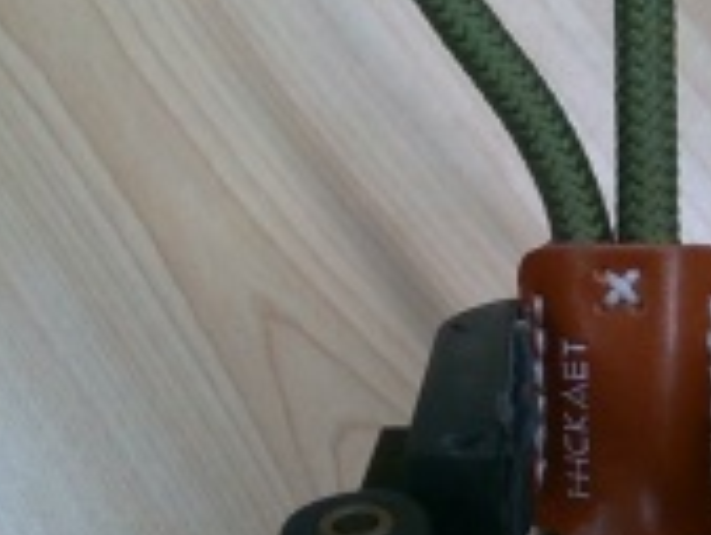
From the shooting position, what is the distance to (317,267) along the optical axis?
0.198 m

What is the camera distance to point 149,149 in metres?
0.211

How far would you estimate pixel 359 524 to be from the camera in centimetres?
7.2

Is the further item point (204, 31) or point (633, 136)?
point (204, 31)

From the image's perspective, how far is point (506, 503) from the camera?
74 mm

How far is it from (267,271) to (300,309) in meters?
0.011

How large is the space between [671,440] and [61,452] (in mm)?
148

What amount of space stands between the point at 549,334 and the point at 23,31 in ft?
0.559

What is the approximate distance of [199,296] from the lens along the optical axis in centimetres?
20.2

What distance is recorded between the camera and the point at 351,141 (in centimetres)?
20.3

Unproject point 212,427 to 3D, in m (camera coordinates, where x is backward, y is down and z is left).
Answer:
(-0.196, 0.033, 0.028)

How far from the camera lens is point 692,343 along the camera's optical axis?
0.085 metres

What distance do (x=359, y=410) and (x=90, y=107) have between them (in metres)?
0.089

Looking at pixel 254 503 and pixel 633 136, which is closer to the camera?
pixel 633 136

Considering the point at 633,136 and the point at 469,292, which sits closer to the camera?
the point at 633,136

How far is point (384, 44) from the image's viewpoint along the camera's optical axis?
0.206 metres

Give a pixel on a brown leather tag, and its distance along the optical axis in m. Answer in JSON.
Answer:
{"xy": [628, 406], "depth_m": 0.086}

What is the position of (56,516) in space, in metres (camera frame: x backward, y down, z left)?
(-0.198, 0.051, 0.059)
